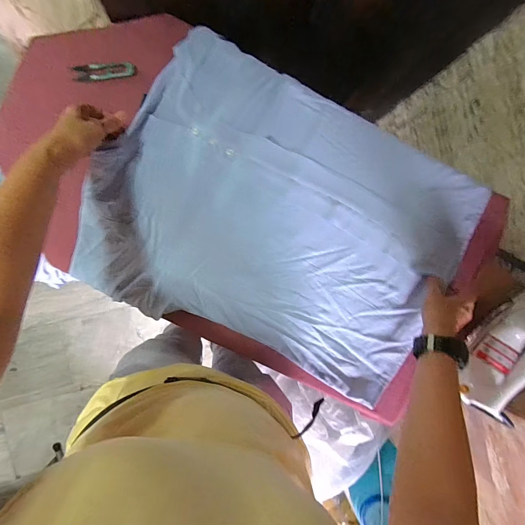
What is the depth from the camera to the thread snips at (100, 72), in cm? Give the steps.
Edge pixels: (72, 74), (137, 71)
True size across the line of sight ≈ 10.6 cm
Apparent size = √((137 − 72)² + (74 − 71)²) = 65 px
Focal length ≈ 310 px
Distance from the camera = focal length × true size / apparent size = 310 × 10.6 / 65 = 50.6 cm
